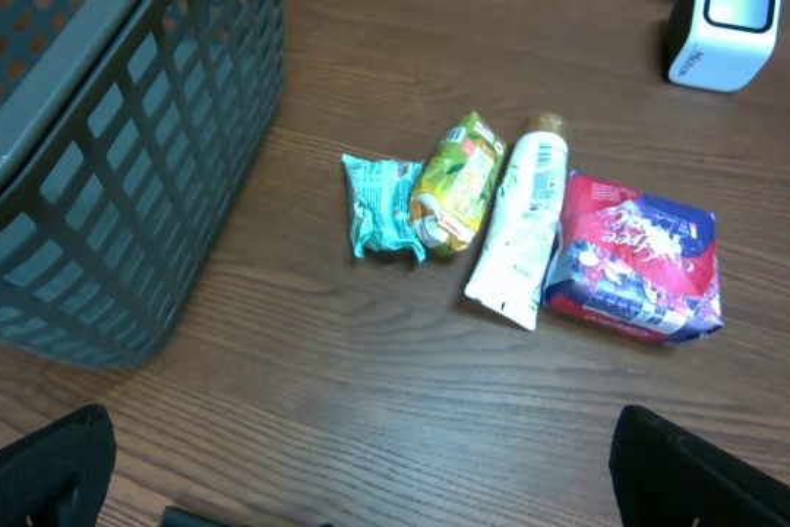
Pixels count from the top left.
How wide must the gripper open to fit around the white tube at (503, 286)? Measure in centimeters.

5.7 centimeters

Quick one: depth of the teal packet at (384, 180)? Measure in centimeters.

45.4 centimeters

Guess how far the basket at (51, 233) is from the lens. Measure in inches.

7.8 inches

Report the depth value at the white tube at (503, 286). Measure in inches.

16.0 inches

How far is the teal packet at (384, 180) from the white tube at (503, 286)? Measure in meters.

0.148 meters

